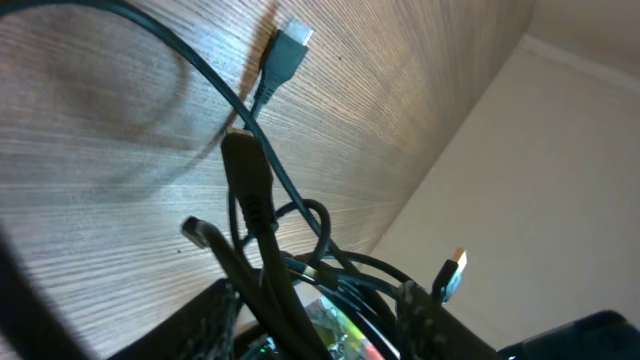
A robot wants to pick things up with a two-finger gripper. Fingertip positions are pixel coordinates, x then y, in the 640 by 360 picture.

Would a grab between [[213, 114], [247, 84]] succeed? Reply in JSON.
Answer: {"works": true}

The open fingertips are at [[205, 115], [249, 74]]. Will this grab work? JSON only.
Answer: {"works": true}

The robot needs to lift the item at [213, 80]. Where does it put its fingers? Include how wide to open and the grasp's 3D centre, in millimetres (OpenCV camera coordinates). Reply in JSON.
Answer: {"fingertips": [[206, 106], [241, 76]], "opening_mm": 27, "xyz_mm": [-54, -50, 181]}

